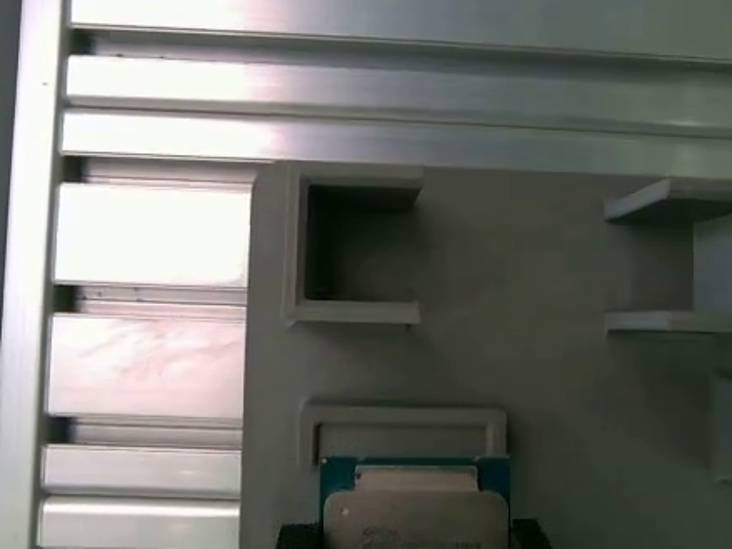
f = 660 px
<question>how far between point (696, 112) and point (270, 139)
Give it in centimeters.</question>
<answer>about 13.6 centimeters</answer>
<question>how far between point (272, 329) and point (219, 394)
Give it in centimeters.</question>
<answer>about 2.7 centimeters</answer>
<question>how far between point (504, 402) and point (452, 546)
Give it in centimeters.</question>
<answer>about 5.9 centimeters</answer>
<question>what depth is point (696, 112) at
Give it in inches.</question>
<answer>about 8.3 inches</answer>
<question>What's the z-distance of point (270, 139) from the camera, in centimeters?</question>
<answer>about 20.7 centimeters</answer>
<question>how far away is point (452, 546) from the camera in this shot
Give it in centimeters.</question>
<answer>about 14.7 centimeters</answer>
